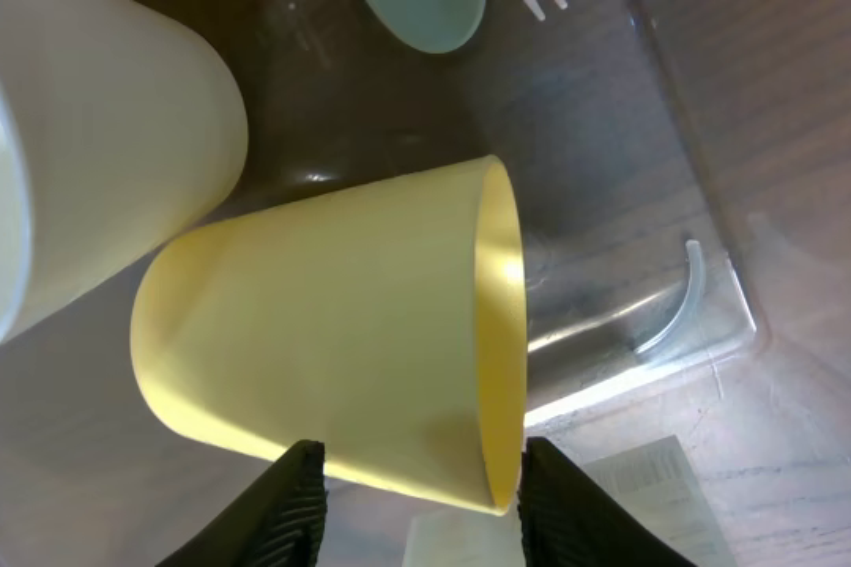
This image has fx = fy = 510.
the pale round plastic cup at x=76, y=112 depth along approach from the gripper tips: 0.6 cm
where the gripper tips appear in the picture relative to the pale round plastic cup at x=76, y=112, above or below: below
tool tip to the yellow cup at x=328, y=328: 3.0 cm
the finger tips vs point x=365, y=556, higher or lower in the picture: higher
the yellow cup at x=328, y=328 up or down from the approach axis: up
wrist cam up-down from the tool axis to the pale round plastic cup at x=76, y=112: up by 6.2 cm
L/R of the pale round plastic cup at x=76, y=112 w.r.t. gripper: left
